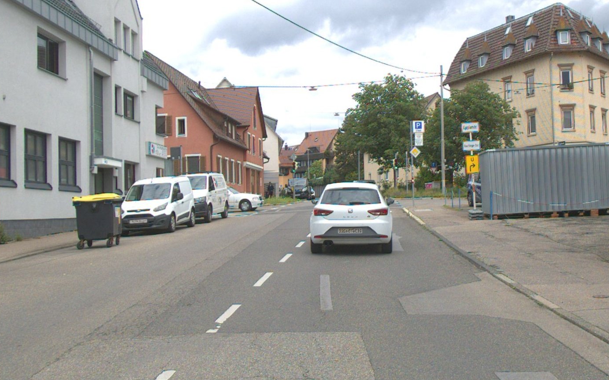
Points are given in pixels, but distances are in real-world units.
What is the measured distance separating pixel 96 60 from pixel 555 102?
140 ft

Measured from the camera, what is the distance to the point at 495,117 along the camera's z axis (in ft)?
173

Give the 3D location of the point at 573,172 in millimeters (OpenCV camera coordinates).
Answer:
(8771, -534, 22715)

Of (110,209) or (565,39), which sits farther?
(565,39)

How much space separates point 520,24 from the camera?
65333 millimetres

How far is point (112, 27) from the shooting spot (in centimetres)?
3006

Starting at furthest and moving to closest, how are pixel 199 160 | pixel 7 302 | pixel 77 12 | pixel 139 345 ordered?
pixel 199 160
pixel 77 12
pixel 7 302
pixel 139 345

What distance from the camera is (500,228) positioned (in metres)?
19.8

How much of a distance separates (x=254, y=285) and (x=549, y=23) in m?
56.8

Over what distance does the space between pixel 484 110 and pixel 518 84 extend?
10.6m

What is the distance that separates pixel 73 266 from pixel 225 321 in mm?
7301

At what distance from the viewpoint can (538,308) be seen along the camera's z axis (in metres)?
8.56

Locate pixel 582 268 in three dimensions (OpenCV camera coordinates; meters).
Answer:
(4.64, 1.25, 11.63)

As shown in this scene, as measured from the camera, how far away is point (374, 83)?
64.7m

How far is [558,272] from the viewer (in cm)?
1129

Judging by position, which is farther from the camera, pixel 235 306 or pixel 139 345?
pixel 235 306

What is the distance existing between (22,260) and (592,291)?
1270 centimetres

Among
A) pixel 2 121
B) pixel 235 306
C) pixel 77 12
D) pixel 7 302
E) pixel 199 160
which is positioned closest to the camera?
pixel 235 306

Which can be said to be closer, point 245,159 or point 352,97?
point 245,159

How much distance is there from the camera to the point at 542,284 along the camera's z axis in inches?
403

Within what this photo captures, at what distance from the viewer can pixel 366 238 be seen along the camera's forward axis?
13915mm

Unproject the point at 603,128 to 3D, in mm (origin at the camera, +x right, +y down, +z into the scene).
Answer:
(26473, -5219, 61612)

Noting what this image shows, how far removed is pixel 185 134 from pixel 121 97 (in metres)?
17.8
